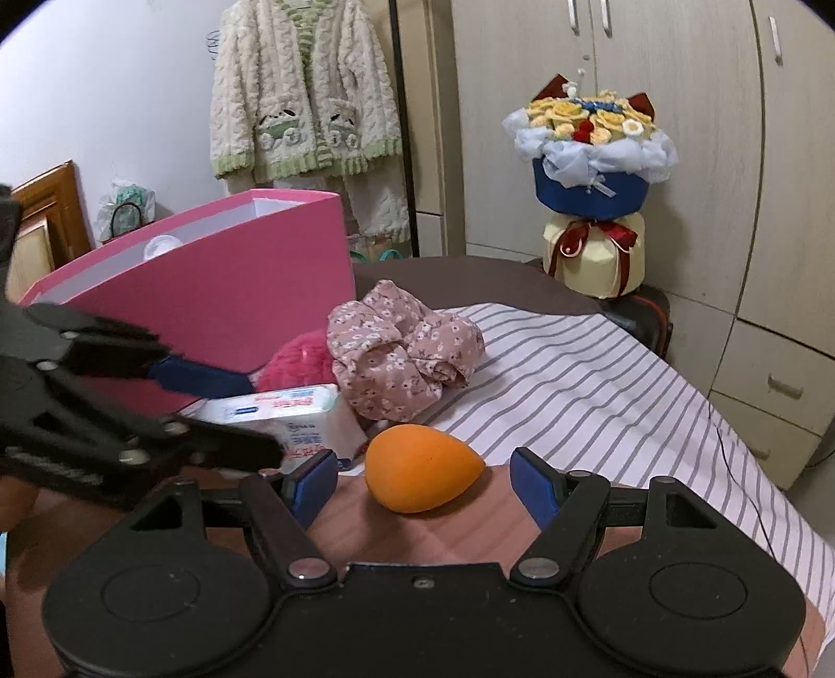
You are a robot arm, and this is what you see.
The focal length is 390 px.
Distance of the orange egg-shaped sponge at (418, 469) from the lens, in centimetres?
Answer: Estimated at 15.7 centimetres.
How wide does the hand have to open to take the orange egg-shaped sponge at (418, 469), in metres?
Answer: It's about 0.045 metres across.
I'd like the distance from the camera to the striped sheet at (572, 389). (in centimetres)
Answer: About 24.2 centimetres from the camera.
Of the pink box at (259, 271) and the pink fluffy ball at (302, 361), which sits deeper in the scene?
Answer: That's the pink box.
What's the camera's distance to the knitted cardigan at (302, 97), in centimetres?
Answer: Looks like 82.7 centimetres.
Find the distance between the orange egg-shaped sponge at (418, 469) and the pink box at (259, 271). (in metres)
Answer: Roughly 0.182 metres.
